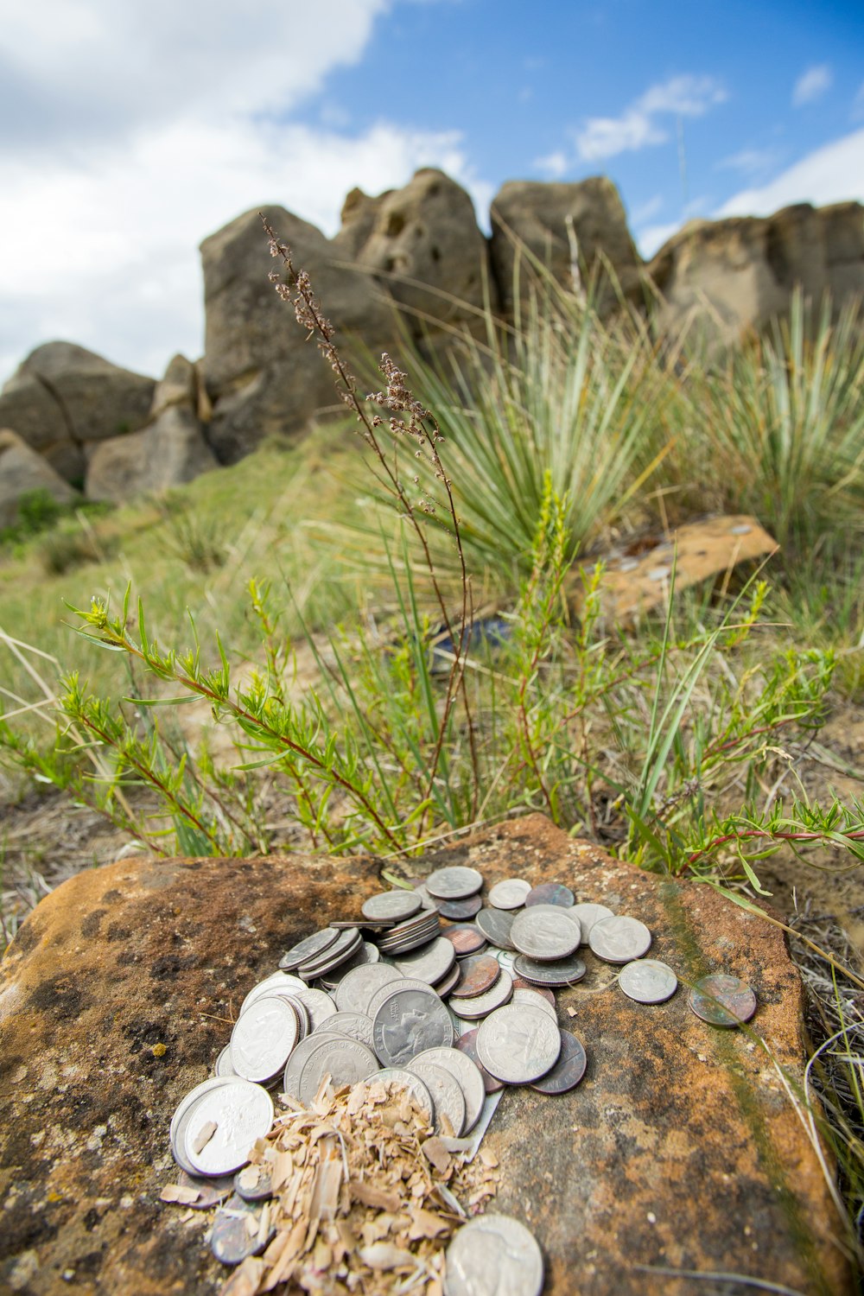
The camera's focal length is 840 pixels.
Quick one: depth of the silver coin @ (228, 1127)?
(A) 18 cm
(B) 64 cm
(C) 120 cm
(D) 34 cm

(A) 18 cm

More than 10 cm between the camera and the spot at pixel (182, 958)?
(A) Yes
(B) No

(A) Yes

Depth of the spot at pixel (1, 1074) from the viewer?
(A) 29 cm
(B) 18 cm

(B) 18 cm

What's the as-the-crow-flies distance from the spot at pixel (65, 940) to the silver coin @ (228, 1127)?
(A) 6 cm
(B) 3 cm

(A) 6 cm

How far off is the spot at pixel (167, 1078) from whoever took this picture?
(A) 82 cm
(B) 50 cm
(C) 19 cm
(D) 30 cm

(C) 19 cm

